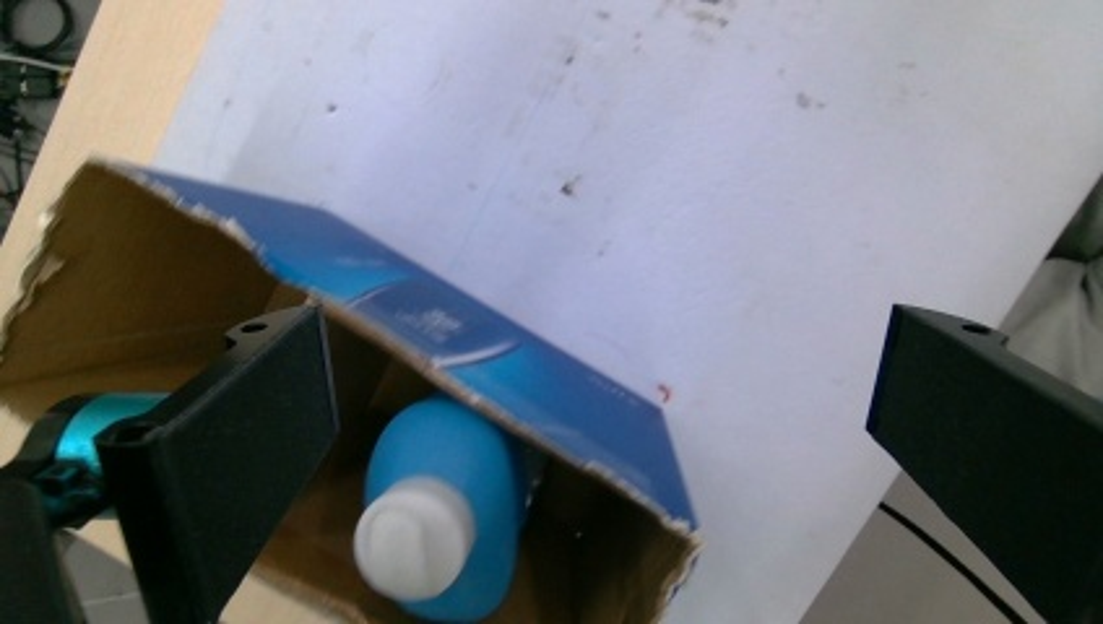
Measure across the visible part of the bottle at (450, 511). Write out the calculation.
Actual size ≈ 5.3 cm
Edges: (364, 492), (519, 527)
Apparent size = √((519 - 364)² + (527 - 492)²) = 159 px
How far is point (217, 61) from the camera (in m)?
0.352
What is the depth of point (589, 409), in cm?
24.6
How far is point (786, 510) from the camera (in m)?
0.346
